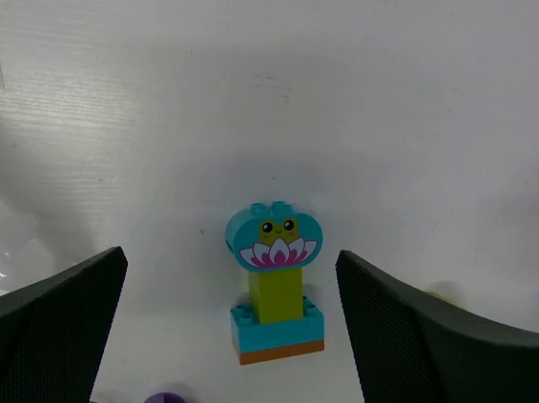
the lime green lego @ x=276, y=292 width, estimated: 37 millimetres.
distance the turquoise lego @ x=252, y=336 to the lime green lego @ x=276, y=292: 36 millimetres.
